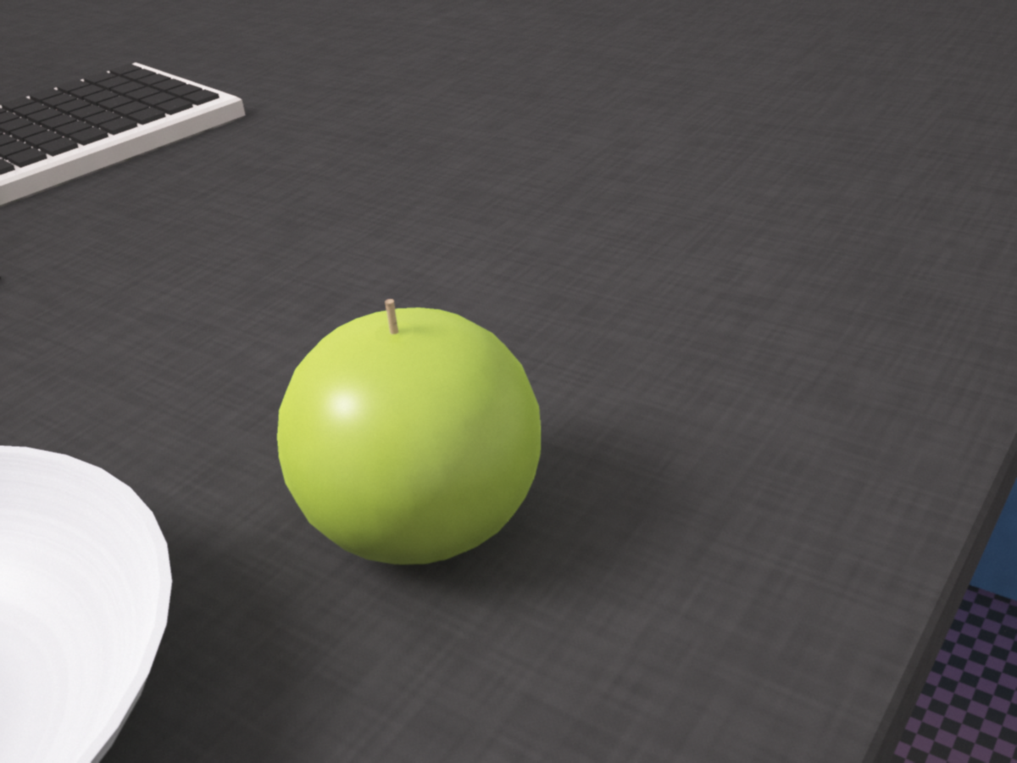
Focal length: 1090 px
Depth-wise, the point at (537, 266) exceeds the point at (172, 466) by 103 millimeters.
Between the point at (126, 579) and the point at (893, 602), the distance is 217 millimeters.
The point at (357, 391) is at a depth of 296 millimeters.
